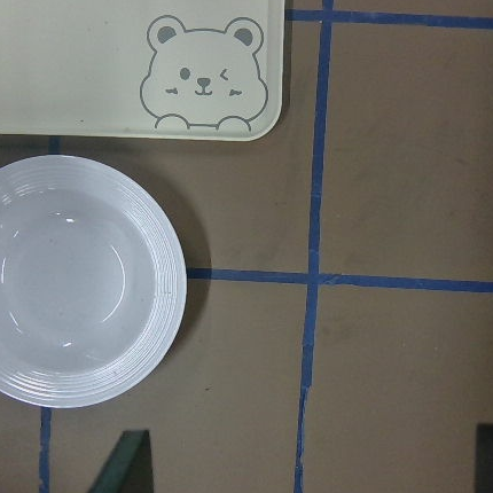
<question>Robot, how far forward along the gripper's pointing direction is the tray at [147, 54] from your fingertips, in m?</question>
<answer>0.347 m</answer>
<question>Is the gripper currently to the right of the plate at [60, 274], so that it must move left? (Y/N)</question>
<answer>Y</answer>
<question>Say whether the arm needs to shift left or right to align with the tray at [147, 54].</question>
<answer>left</answer>
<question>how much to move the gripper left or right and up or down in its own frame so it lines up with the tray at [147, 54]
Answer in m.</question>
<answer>0.125 m to the left / 0.195 m up</answer>
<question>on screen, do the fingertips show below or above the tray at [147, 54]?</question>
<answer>below</answer>
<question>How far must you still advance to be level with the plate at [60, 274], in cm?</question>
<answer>33.5 cm</answer>
